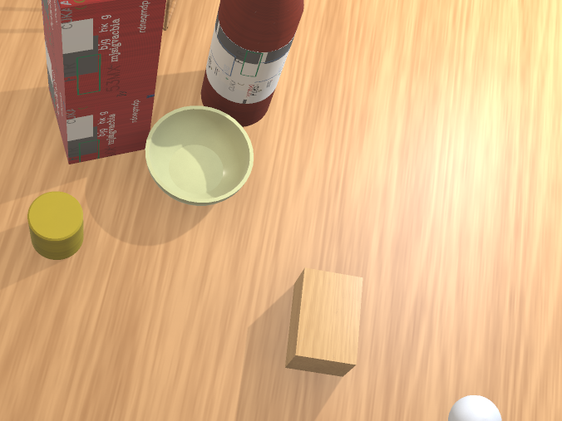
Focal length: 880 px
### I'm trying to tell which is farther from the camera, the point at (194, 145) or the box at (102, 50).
the point at (194, 145)

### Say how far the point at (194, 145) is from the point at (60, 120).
0.11 m

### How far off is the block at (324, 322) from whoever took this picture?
0.65 m

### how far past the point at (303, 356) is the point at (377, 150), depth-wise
0.13 m

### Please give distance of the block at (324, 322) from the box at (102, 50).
0.25 m

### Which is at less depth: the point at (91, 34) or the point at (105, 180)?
the point at (91, 34)

